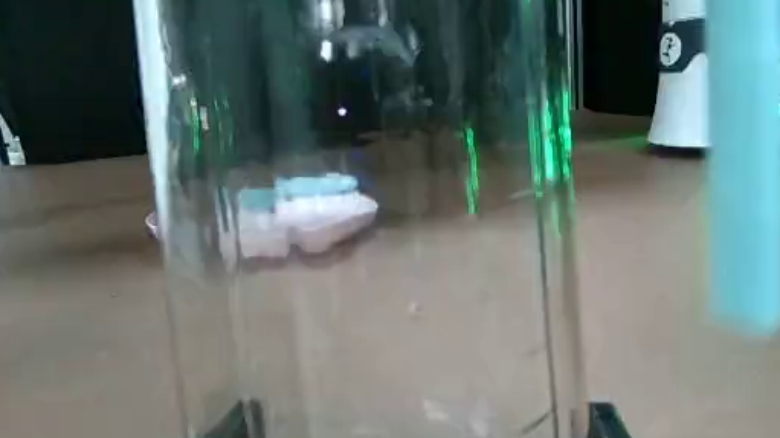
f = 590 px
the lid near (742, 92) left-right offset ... 7.3 cm right
